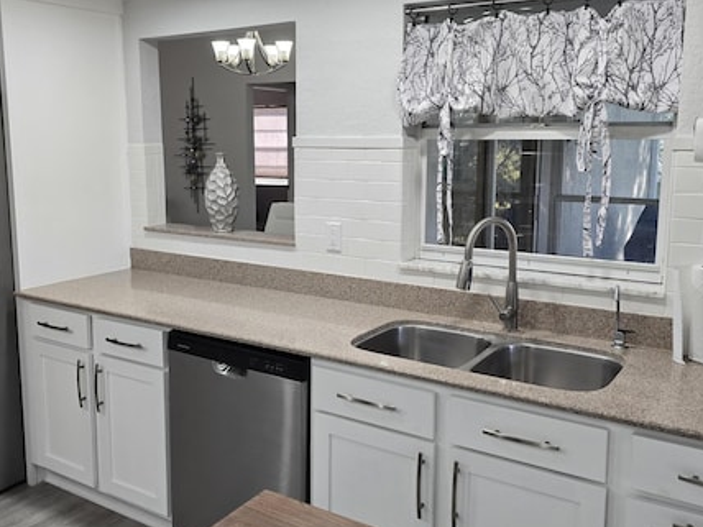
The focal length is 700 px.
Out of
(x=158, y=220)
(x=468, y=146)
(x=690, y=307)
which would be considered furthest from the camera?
(x=158, y=220)

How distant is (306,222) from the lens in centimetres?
292

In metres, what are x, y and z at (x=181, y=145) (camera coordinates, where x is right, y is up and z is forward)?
(-1.44, 1.00, 5.82)

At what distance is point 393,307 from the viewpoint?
9.00ft

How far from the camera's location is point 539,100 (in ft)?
7.73

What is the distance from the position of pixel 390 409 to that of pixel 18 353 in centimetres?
181

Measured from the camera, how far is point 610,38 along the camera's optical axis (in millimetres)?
2207

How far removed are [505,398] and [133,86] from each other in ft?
7.76

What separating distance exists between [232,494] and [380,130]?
1.43m

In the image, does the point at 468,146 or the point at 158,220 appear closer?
the point at 468,146

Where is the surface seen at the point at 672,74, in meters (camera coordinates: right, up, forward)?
(0.97, 0.57, 2.14)

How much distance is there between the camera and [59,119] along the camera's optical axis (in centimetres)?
303

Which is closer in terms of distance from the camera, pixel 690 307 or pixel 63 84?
pixel 690 307

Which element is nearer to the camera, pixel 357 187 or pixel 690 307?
pixel 690 307

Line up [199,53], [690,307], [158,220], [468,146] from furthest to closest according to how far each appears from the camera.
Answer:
[199,53] → [158,220] → [468,146] → [690,307]

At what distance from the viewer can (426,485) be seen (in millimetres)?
2056

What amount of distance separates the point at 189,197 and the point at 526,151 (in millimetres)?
3765

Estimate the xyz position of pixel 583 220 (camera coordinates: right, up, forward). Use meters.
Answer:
(0.78, 0.15, 2.41)

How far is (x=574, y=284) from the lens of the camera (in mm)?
2375

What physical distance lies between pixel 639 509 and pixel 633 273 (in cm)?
88

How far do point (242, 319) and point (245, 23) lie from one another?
1.29m

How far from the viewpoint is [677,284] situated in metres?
2.12

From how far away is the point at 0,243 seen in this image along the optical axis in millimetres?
2867
